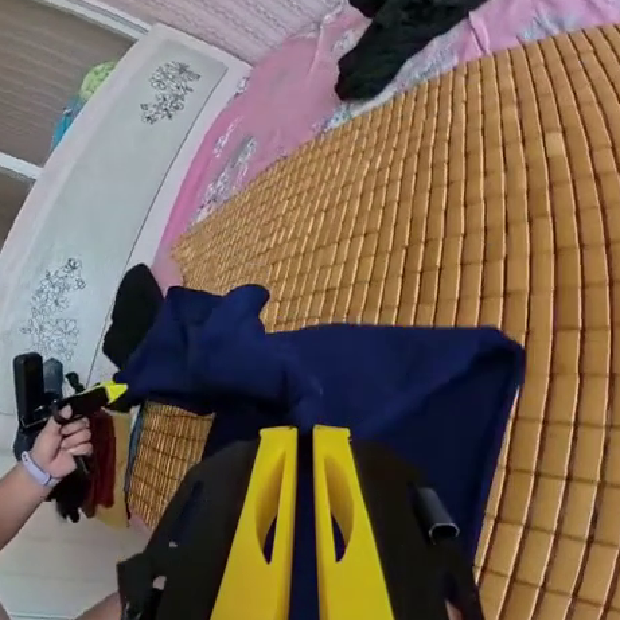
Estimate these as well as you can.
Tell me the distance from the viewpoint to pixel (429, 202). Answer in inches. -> 17.4 inches
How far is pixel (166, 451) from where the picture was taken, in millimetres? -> 671 millimetres
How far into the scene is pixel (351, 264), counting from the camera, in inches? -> 19.5 inches
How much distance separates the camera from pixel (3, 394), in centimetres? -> 98.6 centimetres
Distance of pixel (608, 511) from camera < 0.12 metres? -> No
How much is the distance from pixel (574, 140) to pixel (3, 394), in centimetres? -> 149.9 centimetres
